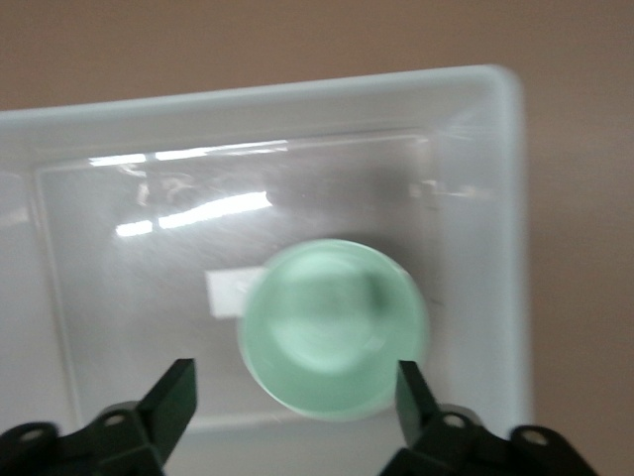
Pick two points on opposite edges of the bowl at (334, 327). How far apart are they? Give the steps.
True span ≈ 12.7 cm
Edge pixels: (277, 400), (388, 257)
Span in the image = √((388 − 277)² + (400 − 257)²) = 181 px
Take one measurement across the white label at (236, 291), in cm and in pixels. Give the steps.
True span ≈ 3.7 cm
Edge pixels: (234, 269), (239, 316)
Span in the image = √((239 − 234)² + (316 − 269)²) = 47 px
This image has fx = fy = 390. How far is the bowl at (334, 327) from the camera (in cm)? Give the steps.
Depth = focal length × true span / span in the image = 390 × 12.7 / 181 = 27.4 cm
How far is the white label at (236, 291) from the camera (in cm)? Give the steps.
Depth = focal length × true span / span in the image = 390 × 3.7 / 47 = 30.7 cm
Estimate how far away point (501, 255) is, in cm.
20.2
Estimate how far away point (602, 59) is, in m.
0.279
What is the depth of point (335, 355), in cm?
30.2
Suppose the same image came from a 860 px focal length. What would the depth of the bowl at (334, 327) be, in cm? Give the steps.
Depth = focal length × true span / span in the image = 860 × 12.7 / 181 = 60.3 cm
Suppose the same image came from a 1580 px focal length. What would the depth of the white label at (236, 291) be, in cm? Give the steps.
Depth = focal length × true span / span in the image = 1580 × 3.7 / 47 = 124.4 cm
